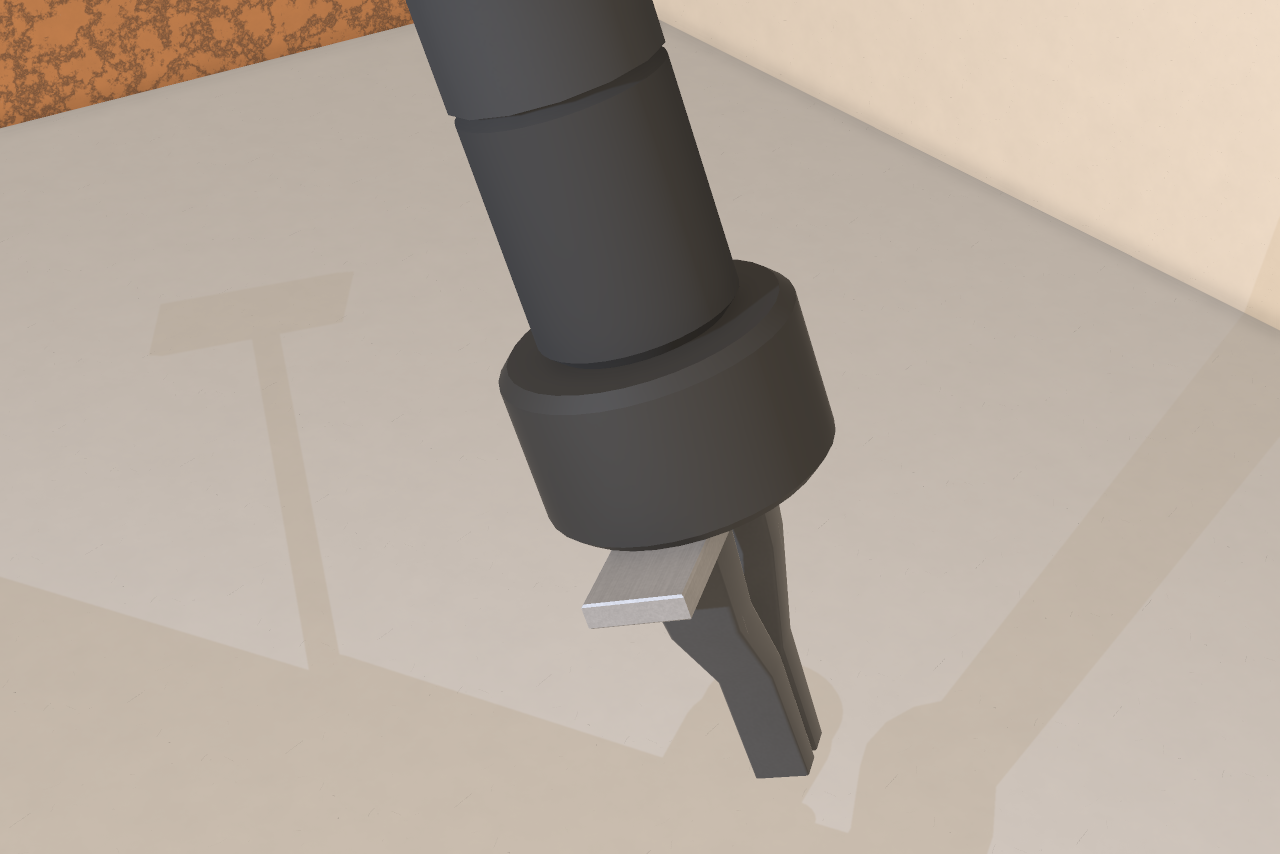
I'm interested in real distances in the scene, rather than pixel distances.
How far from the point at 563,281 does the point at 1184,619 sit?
2.307 m

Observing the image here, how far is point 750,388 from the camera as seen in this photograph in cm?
36.4

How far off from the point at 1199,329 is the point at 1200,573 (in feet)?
2.285

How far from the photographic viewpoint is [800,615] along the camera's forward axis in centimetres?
251.2

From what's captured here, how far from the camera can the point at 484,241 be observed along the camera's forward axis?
338.7cm

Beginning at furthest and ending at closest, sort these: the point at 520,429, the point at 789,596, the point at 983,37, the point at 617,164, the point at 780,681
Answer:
the point at 983,37, the point at 789,596, the point at 780,681, the point at 520,429, the point at 617,164

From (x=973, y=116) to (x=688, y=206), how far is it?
3.336 metres

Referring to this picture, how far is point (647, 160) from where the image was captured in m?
0.352

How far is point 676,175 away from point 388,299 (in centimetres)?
288.8

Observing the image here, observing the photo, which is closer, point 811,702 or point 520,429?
point 520,429

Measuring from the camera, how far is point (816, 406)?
38.1cm

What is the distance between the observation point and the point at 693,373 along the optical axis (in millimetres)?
359

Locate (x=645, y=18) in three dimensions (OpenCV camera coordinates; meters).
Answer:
(0.001, -0.078, 0.349)

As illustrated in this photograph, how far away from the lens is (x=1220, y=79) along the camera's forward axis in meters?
3.091

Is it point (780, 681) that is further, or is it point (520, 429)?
point (780, 681)

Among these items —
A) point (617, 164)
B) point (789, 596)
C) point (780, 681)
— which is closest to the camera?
point (617, 164)

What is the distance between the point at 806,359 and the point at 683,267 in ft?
0.116

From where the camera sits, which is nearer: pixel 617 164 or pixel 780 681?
pixel 617 164

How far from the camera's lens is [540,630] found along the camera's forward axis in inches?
97.55

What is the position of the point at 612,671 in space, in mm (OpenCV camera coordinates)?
(-36, 321, 2411)

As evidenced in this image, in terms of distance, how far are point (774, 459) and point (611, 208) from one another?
0.202ft

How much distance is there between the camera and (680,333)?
14.37 inches

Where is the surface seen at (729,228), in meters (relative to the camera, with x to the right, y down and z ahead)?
(0.168, -0.373, 3.444)
